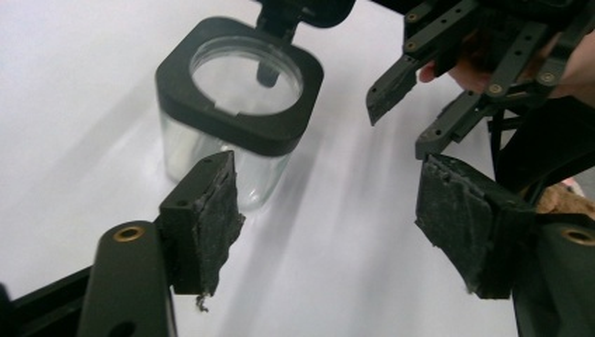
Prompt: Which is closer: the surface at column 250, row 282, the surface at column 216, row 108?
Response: The surface at column 216, row 108.

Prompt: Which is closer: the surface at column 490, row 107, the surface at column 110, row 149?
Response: The surface at column 490, row 107.

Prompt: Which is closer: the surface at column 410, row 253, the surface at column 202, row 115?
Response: The surface at column 202, row 115.

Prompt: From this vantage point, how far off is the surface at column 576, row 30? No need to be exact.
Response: Approx. 15 cm.

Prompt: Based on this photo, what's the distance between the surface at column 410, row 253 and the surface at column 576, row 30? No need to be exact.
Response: Approx. 16 cm.

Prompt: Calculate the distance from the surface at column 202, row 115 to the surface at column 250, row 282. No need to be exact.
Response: Approx. 10 cm.

